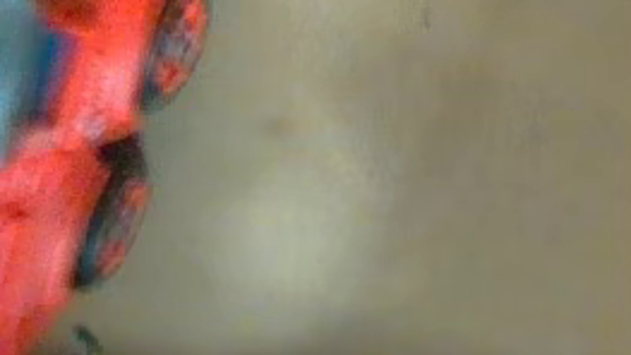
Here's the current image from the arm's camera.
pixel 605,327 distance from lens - 20.1 centimetres
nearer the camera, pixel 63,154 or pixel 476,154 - Pixel 63,154
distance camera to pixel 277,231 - 20.1 centimetres
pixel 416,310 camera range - 20.4 centimetres
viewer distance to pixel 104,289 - 20.9 centimetres
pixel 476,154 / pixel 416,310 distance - 4.4 centimetres
